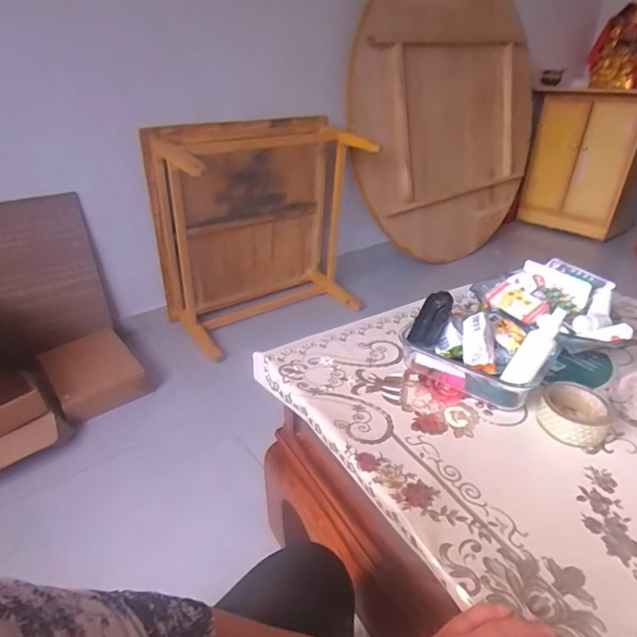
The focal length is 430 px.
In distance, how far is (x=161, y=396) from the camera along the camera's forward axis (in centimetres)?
144.1

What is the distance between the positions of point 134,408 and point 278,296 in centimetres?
83.9

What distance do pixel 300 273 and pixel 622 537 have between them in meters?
1.768

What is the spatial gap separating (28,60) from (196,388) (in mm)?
997

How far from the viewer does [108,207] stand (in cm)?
150.8

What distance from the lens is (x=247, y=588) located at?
0.481 m

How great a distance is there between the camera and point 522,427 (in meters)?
0.610

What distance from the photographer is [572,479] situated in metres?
0.533

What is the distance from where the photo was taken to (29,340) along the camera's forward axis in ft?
4.853

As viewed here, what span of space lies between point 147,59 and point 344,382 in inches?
27.58

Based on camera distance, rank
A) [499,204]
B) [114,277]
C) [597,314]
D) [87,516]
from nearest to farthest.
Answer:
[597,314] < [87,516] < [114,277] < [499,204]

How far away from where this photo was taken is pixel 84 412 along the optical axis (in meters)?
1.329

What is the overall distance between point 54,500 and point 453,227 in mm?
2137

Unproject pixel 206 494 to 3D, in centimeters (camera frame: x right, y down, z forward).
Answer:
(-32.8, 51.5, 127.1)

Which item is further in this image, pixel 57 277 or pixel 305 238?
pixel 305 238

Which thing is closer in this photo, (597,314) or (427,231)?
(597,314)

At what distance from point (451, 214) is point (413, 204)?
1.093 ft

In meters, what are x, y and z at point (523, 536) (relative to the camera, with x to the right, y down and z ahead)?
(0.222, 0.236, 0.468)

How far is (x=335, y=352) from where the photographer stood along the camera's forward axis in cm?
77.5

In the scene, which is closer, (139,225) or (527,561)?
(527,561)

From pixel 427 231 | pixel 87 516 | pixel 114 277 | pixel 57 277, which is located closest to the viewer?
pixel 87 516

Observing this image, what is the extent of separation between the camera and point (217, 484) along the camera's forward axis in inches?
50.64

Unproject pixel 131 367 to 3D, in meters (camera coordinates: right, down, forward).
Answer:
(-0.640, 0.167, 1.481)
